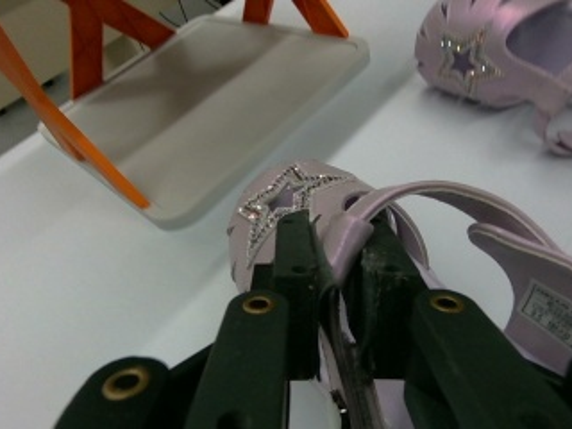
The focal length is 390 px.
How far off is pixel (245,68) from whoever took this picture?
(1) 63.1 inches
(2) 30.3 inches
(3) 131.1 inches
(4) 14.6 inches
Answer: 4
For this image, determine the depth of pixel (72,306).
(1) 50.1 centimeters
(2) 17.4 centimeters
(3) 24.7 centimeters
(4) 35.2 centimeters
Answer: 3
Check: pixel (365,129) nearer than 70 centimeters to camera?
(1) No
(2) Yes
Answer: 2
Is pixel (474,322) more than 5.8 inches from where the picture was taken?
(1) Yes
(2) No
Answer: 2
